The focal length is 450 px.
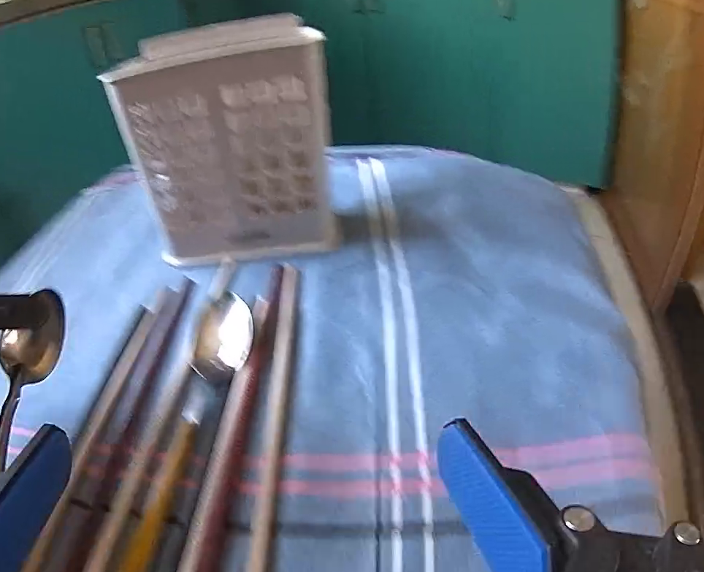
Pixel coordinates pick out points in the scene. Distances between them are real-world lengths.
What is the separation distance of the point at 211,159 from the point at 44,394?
19.4 cm

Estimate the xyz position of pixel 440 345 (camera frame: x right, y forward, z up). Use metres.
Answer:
(0.051, 0.252, -0.033)

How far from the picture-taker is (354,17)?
126.9cm

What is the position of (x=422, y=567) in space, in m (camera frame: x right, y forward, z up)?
(0.034, 0.154, -0.111)

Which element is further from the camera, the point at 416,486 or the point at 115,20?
the point at 115,20

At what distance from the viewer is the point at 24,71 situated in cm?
57.0

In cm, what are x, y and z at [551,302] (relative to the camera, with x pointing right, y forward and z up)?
(13.3, 27.6, -0.9)

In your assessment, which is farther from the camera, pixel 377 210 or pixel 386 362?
pixel 377 210

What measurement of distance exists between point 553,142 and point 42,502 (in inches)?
63.18

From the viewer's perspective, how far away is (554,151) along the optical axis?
139.7cm

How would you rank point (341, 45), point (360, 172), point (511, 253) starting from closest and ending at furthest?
1. point (511, 253)
2. point (360, 172)
3. point (341, 45)

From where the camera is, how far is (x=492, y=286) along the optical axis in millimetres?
291

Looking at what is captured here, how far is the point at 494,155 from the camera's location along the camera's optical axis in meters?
1.465

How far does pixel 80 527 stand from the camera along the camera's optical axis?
0.521ft

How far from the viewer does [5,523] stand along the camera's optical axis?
0.057 metres

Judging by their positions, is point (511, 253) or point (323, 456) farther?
point (511, 253)

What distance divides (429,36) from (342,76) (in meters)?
0.333

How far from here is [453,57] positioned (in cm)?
128.8

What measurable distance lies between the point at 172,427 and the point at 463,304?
0.186 metres

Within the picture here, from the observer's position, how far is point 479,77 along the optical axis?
1309 millimetres

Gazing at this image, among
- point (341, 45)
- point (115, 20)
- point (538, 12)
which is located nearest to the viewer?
point (115, 20)

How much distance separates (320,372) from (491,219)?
7.83 inches

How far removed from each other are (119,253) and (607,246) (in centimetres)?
132.3
